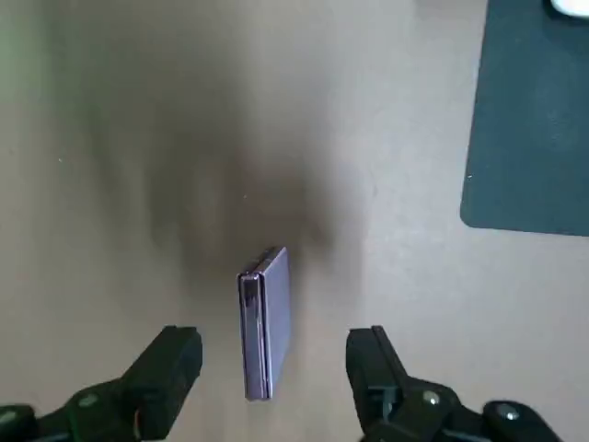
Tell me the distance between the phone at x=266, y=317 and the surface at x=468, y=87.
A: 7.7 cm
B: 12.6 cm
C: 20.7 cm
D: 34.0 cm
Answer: C
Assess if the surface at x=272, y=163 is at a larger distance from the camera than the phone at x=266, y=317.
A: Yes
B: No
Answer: A
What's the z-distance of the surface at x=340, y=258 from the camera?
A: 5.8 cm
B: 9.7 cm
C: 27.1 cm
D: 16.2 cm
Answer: C
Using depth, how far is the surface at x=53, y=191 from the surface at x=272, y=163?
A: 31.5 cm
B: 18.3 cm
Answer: B
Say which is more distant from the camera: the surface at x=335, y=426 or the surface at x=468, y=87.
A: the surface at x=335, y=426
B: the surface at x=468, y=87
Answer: A
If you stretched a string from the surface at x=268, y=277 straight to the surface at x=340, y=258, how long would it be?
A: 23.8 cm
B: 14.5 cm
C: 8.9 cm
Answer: C
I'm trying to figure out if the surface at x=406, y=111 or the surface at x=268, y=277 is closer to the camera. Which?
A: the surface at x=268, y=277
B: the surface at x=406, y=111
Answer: A
